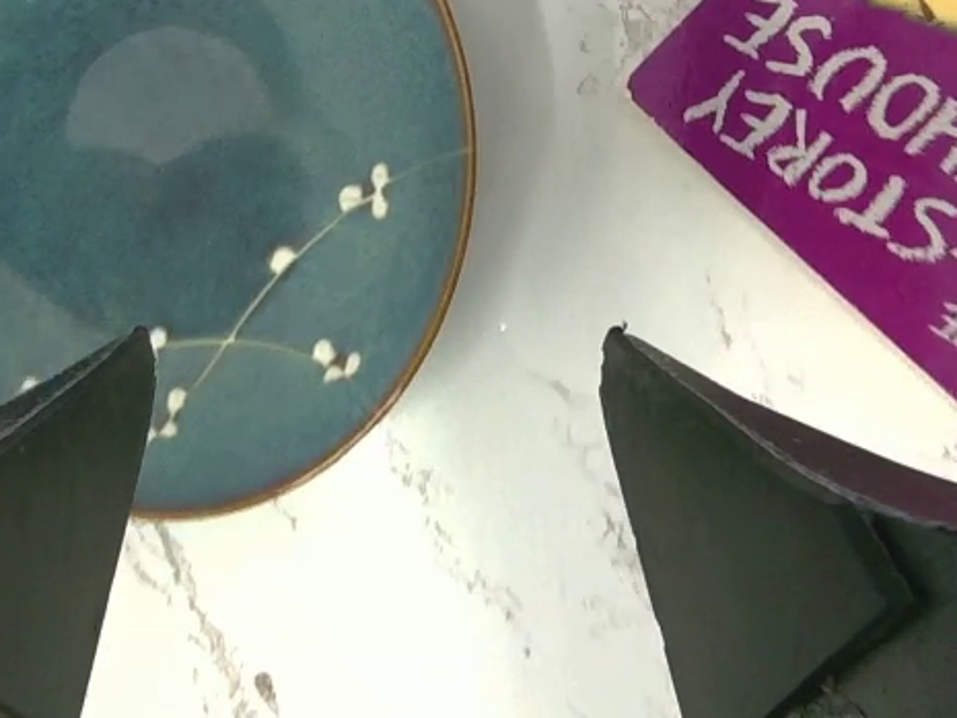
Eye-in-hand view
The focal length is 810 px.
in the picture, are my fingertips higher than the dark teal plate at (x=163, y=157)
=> No.
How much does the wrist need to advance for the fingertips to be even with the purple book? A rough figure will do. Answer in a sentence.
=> The forward distance from the fingertips along the gripper's axis to the purple book is 68 mm.
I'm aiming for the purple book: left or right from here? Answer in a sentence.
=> From the hand's current position, the purple book is to the right.
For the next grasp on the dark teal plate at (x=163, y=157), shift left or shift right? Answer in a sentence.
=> Horizontally, the dark teal plate is offset from the gripper to the left.
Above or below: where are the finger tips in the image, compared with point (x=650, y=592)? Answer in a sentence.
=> In the image, the finger tips are above point (x=650, y=592).
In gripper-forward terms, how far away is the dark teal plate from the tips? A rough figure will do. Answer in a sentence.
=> The dark teal plate lies ahead of the gripper tips, along the gripper axis, by 115 mm.
